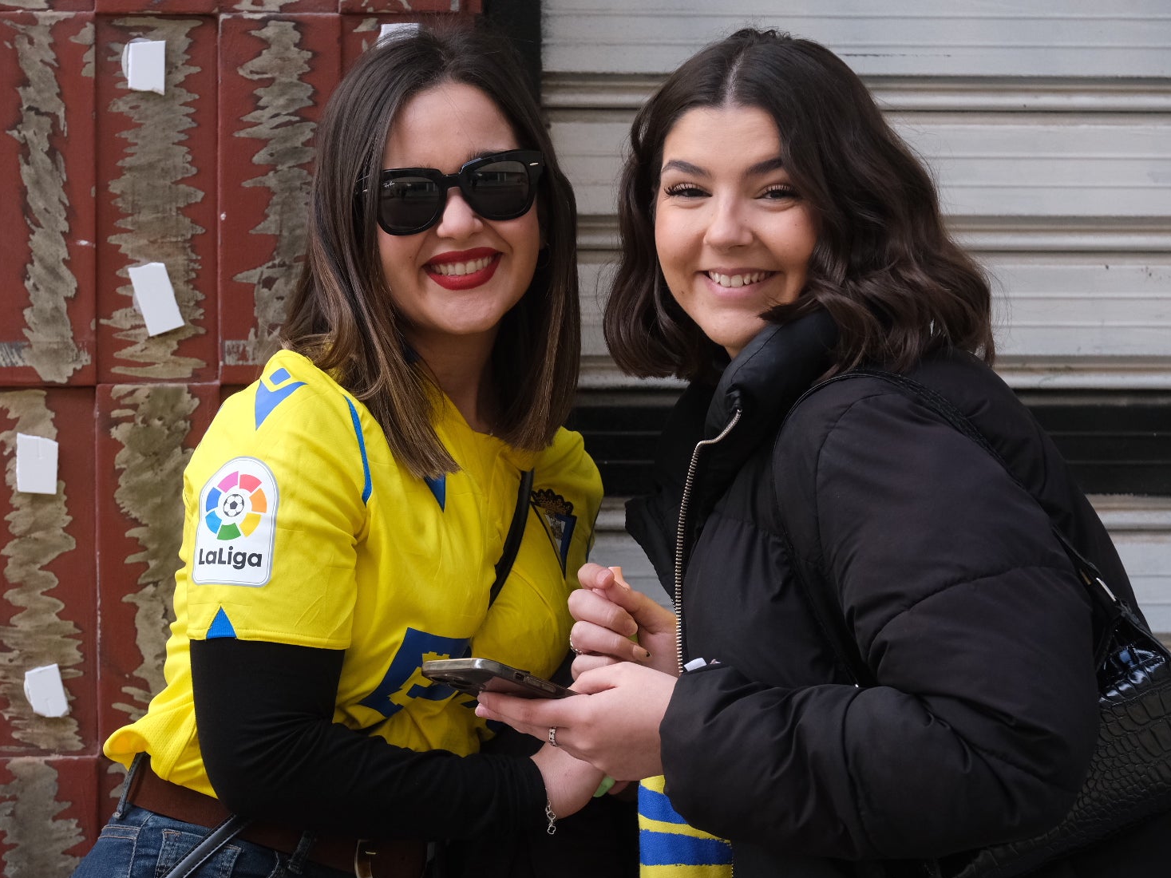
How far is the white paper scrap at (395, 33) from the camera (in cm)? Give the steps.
Opposite edges: (376, 38), (420, 25)
Physical size ≈ 10.6 cm
Size in the image = √((420 − 376)² + (38 − 25)²) = 46 px
Focal length ≈ 1100 px
Depth = focal length × physical size ÷ size in the image = 1100 × 10.6 ÷ 46 = 253.5 cm
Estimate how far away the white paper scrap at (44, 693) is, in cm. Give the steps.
Opposite edges: (38, 667), (53, 717)
Physical size ≈ 12.8 cm
Size in the image = √((53 − 38)² + (717 − 667)²) = 52 px
Depth = focal length × physical size ÷ size in the image = 1100 × 12.8 ÷ 52 = 270.8 cm
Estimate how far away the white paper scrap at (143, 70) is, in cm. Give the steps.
Opposite edges: (143, 39), (143, 91)
Physical size ≈ 12.5 cm
Size in the image = 91 − 39 = 52 px
Depth = focal length × physical size ÷ size in the image = 1100 × 12.5 ÷ 52 = 264.4 cm
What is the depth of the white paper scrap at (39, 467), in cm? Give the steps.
Opposite edges: (37, 436), (37, 494)
Physical size ≈ 14.0 cm
Size in the image = 494 − 436 = 58 px
Depth = focal length × physical size ÷ size in the image = 1100 × 14.0 ÷ 58 = 265.5 cm
